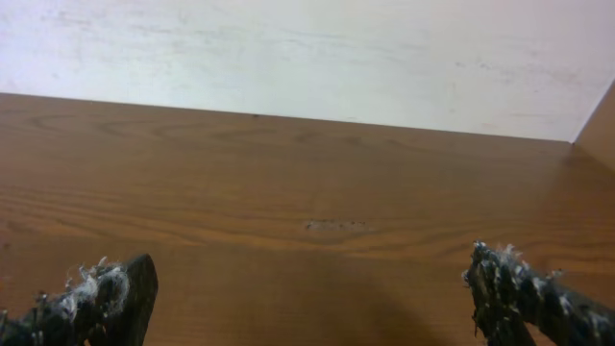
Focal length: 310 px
Which is the more distant of point <109, 329> and point <154, 25>?
Answer: Point <154, 25>, by depth.
Which is the more distant of point <189, 227> and point <332, 327>?
Answer: Point <189, 227>, by depth.
how far away is point <189, 227> from point <497, 123>
Give it in centimetres. A rough figure will do.
Answer: Roughly 60 cm in a straight line.
Point <497, 123> — depth? Give it in centimetres. A rough figure will do.
Answer: 62 cm.
What's the range from the camera to point <201, 51>? Give it in centimetres. A rough figure will do.
Answer: Maybe 55 cm.
How far away does point <208, 58> sit from the point where this was shot? Give it in centimetres. A rough figure will do.
Answer: Approximately 56 cm.
